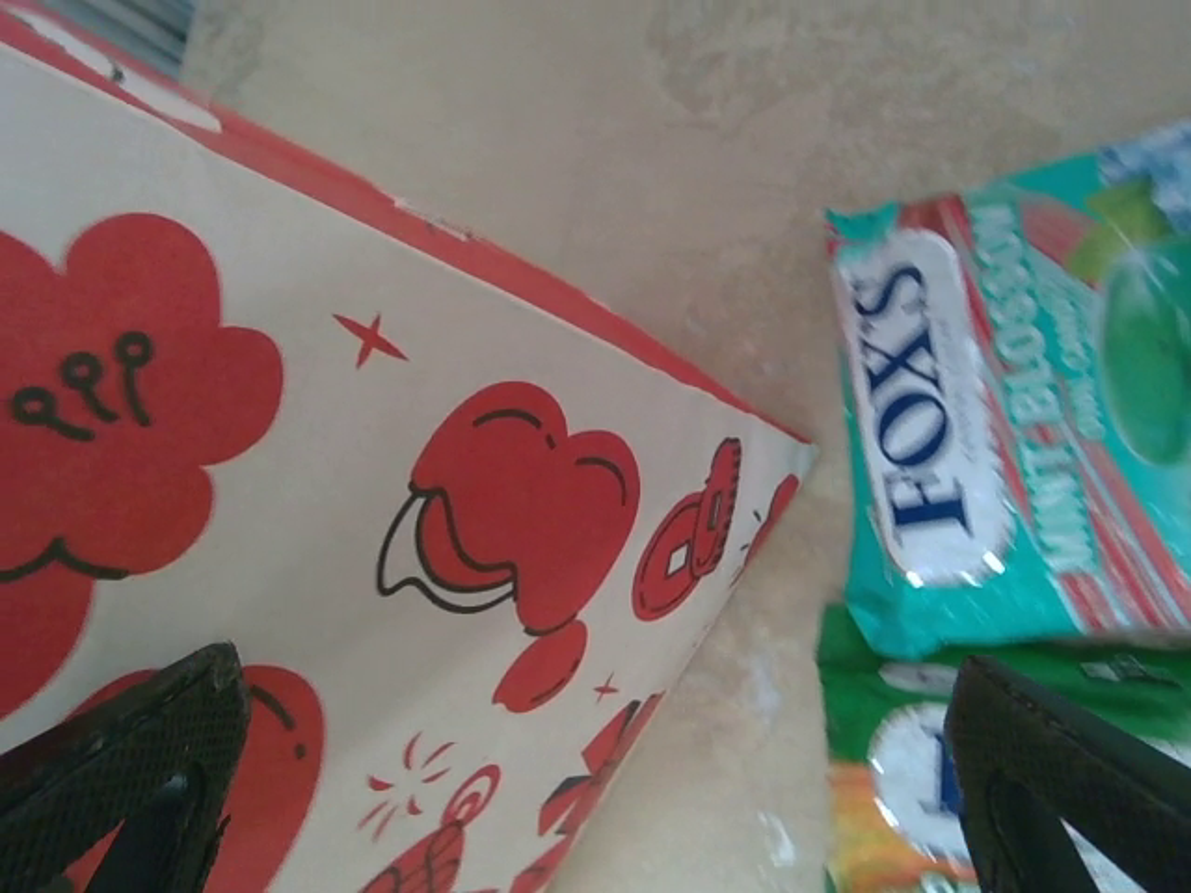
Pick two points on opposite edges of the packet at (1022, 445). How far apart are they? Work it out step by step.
Real span: about 12.1 cm
Endpoints: (1009, 176), (1032, 637)
Span in the image = sqrt((1032 - 1009)^2 + (637 - 176)^2) = 462 px
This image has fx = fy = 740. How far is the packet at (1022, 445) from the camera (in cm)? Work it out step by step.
Distance = focal length * real span / span in the image = 740 * 12.1 / 462 = 19.4 cm
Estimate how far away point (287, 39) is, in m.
0.488
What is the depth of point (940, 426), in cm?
19.0
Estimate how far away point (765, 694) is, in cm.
23.4
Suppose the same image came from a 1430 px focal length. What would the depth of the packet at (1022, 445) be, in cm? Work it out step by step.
Distance = focal length * real span / span in the image = 1430 * 12.1 / 462 = 37.5 cm
